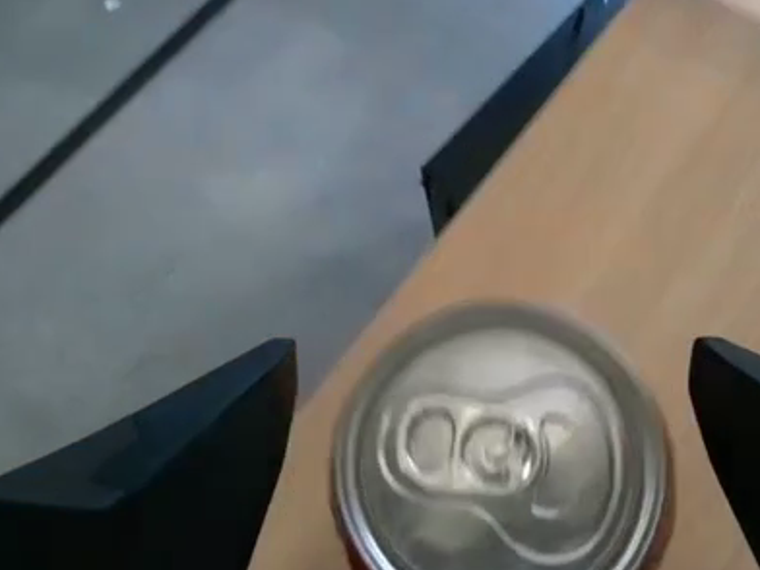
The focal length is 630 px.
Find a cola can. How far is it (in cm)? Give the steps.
Position in the image: (503, 458)
Edge pixels: (334, 450), (669, 450)
Size in the image = 669 - 334 = 335 px
Real size ≈ 5.5 cm
Distance from the camera = focal length * real size / size in the image = 630 * 5.5 / 335 = 10.3 cm
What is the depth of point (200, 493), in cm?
7.3
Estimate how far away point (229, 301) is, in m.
1.29
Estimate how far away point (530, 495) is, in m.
0.10
